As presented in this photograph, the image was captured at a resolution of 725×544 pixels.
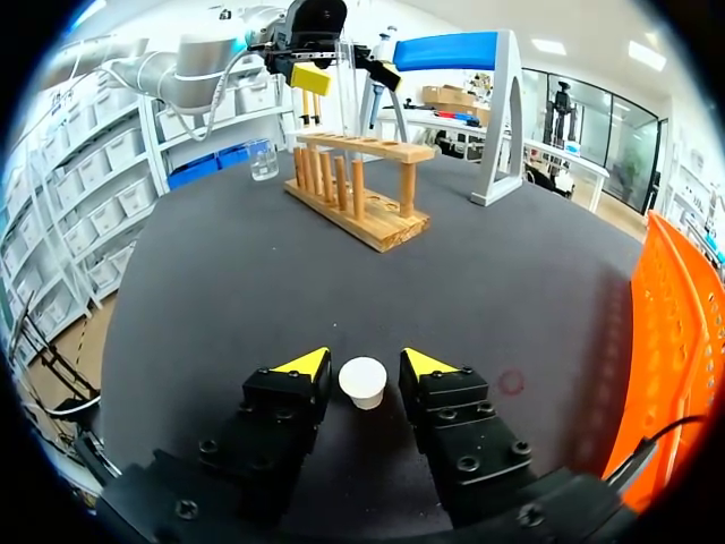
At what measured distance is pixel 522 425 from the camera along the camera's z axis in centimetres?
8.5

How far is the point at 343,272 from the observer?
0.196 m

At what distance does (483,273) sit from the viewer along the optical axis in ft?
0.605

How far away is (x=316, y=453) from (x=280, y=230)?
228 mm

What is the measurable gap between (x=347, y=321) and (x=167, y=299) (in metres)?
0.186

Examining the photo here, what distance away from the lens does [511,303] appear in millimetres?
156

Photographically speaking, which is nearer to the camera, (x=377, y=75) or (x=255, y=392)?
(x=255, y=392)

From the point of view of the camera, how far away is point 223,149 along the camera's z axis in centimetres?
177.8

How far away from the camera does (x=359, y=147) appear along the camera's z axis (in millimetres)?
221

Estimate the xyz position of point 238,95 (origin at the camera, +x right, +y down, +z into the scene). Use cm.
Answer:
(-94.4, -123.9, 123.3)

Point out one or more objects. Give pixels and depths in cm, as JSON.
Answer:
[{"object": "white stopper", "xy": [365, 382], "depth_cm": 9.5}]

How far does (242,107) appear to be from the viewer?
1.312m

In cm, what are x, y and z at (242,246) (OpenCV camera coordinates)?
(-13.6, -2.0, 23.7)

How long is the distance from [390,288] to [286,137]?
93.81 inches

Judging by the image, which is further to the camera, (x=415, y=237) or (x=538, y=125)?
(x=538, y=125)

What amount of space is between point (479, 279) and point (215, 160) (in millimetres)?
1838

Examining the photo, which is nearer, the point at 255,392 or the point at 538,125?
the point at 255,392

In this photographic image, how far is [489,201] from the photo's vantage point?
29.1 centimetres
